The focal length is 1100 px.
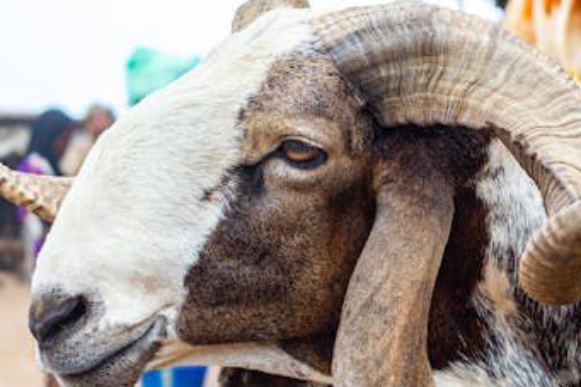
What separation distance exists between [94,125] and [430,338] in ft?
14.4

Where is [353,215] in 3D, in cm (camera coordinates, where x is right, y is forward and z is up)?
(10, 174, -3)

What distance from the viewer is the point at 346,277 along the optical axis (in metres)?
1.74

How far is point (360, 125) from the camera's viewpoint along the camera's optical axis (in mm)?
1714

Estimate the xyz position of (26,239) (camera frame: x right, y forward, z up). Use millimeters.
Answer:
(-5141, 21178, -888)

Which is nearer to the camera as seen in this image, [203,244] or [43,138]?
[203,244]

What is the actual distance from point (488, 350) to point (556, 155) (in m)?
0.38

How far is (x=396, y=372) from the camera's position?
1608mm

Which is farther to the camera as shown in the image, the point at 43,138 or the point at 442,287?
the point at 43,138

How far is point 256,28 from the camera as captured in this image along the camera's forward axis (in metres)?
1.82

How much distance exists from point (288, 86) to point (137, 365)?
479 millimetres

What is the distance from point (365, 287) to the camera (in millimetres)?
1636

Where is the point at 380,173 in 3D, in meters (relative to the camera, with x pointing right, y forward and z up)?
(0.14, 1.72, 0.03)

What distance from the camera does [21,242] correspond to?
21136mm

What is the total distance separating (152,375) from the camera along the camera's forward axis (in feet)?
22.8

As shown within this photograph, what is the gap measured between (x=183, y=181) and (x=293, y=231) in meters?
0.19

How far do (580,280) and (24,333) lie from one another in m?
12.1

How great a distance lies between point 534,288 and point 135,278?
1.84 feet

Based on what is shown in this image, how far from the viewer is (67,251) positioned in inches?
62.6

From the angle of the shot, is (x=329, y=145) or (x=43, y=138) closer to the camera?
(x=329, y=145)

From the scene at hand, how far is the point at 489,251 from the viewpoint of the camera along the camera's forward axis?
1.79 metres
